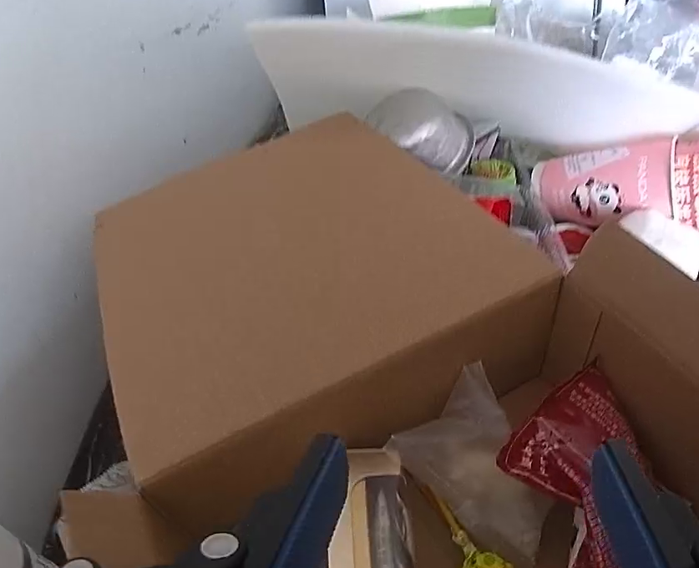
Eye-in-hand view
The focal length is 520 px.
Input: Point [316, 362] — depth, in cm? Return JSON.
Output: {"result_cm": 22.3}
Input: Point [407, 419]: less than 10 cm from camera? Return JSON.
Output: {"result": false}
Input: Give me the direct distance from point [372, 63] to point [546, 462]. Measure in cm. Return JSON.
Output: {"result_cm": 29.0}
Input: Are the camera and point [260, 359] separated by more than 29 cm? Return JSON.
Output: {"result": false}
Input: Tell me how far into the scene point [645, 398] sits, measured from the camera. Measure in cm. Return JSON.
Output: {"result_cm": 22.3}
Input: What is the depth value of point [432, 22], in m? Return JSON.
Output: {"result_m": 0.463}
